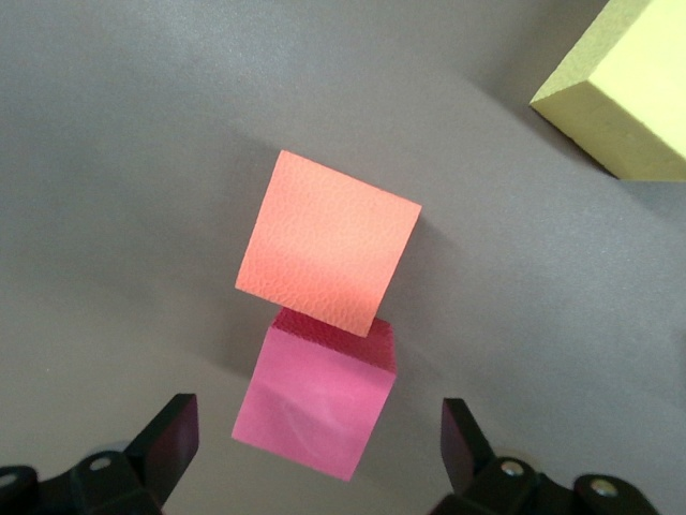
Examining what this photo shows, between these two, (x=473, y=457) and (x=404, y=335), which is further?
(x=404, y=335)

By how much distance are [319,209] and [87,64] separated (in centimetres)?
16.0

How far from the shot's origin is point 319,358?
181 mm

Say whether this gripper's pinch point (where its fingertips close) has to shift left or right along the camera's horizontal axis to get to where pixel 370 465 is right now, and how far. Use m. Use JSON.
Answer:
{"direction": "right", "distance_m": 0.025}

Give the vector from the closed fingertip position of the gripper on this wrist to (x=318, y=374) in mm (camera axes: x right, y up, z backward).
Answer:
(-2, 13, -18)

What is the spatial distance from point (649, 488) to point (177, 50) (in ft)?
1.20

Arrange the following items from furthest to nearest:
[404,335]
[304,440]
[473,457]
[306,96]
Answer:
[404,335] > [306,96] > [304,440] > [473,457]

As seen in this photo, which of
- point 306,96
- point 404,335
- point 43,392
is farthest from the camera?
point 43,392

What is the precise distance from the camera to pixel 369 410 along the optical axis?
184 mm

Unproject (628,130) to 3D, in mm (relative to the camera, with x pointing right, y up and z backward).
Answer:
(114, 53, -166)

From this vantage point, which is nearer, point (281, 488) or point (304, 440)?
point (304, 440)

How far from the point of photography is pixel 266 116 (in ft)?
0.71

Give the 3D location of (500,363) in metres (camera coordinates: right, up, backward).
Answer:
(0.088, -0.058, -0.238)

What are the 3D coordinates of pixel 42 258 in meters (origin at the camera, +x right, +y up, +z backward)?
(-0.177, 0.002, -0.240)

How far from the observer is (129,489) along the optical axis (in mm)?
90

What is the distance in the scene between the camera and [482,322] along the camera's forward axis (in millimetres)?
234

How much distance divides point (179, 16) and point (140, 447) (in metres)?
0.20

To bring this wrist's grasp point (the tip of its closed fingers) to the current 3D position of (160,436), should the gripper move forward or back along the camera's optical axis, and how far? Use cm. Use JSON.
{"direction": "back", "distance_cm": 4.4}

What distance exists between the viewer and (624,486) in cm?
9.5

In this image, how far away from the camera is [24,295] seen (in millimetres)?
246

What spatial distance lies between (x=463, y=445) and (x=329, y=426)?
80 millimetres

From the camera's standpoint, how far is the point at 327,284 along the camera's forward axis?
0.561ft

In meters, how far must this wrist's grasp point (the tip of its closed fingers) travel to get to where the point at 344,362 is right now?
0.03

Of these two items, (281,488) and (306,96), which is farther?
(281,488)

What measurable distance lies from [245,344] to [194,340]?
0.102 ft

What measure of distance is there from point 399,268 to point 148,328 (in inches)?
5.98

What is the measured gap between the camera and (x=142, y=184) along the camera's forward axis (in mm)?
228
